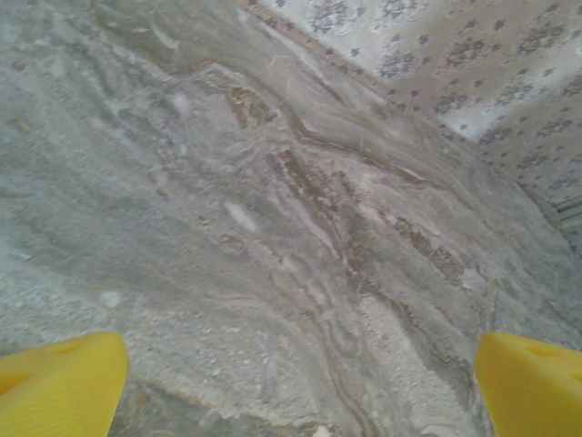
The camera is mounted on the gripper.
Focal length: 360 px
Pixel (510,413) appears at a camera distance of 8 cm.
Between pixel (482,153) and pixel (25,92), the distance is 65 cm.
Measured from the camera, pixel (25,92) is 24 cm away.
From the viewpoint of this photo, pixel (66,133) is 24 cm away.
